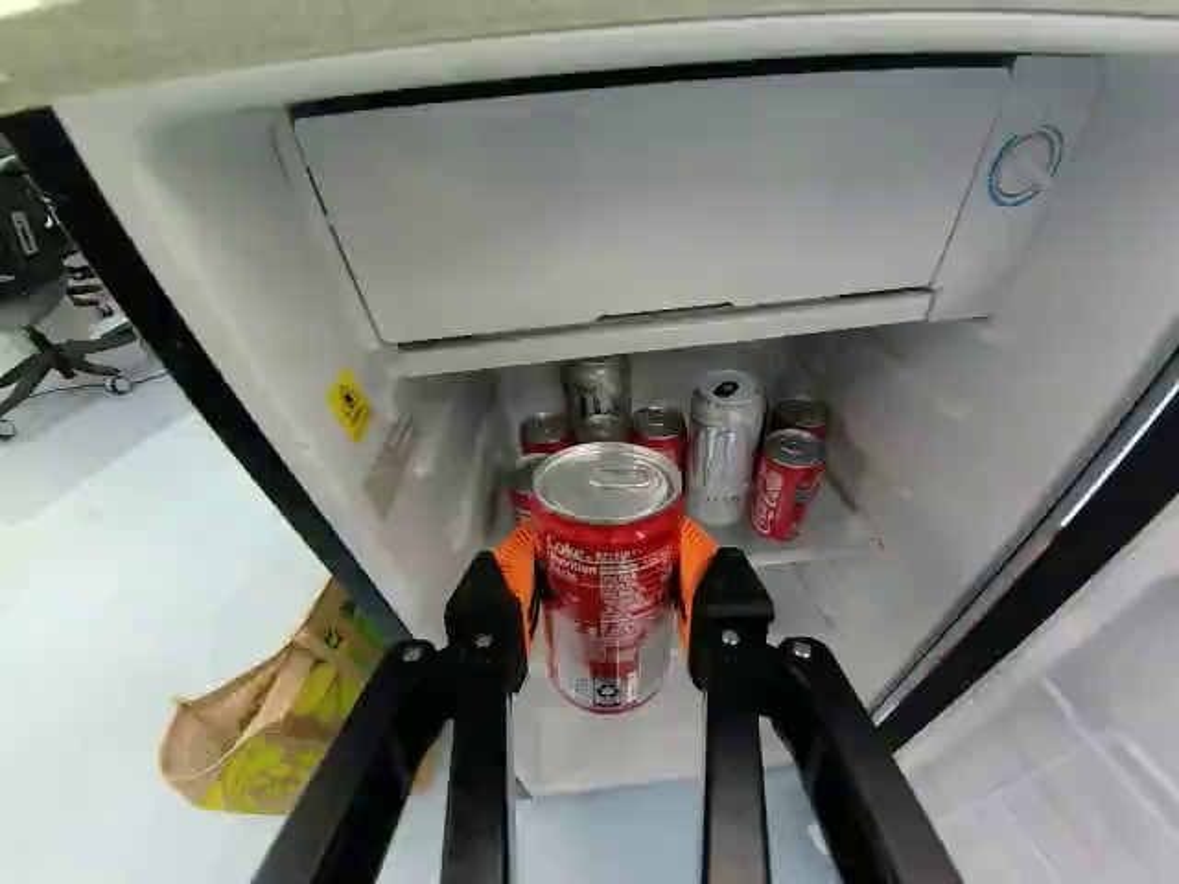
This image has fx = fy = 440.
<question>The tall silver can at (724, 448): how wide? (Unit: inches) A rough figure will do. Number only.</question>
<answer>2</answer>
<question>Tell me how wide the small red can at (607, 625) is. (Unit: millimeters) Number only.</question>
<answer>44</answer>
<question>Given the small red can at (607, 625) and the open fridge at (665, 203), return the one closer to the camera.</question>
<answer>small red can</answer>
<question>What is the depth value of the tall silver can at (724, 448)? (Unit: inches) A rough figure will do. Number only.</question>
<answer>16</answer>
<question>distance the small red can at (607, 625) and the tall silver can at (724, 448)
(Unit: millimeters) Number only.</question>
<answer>265</answer>
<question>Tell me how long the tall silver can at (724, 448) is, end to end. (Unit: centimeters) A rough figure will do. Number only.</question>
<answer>16</answer>
